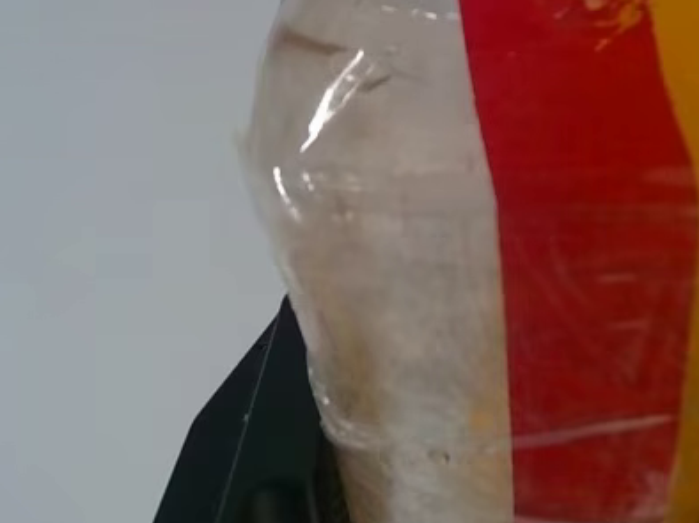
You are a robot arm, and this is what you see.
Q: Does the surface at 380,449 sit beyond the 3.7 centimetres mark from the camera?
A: yes
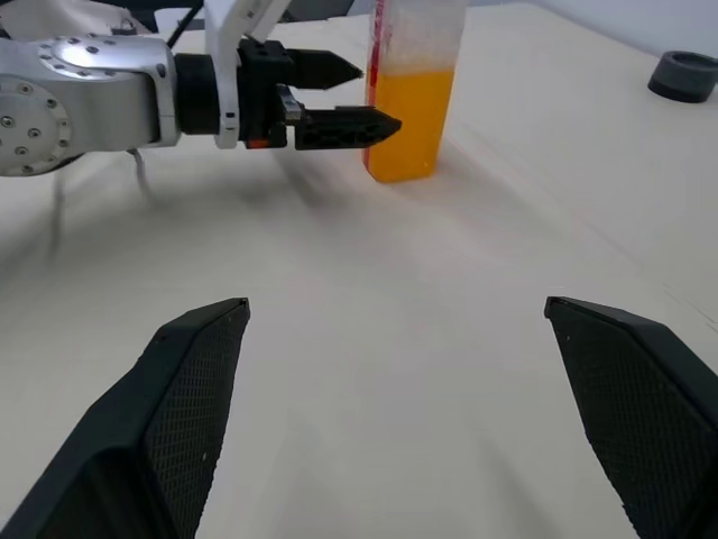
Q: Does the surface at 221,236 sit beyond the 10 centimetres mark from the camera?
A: yes
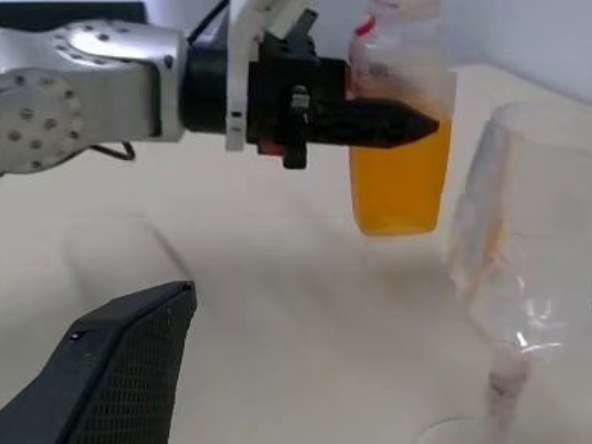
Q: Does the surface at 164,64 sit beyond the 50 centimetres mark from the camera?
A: no
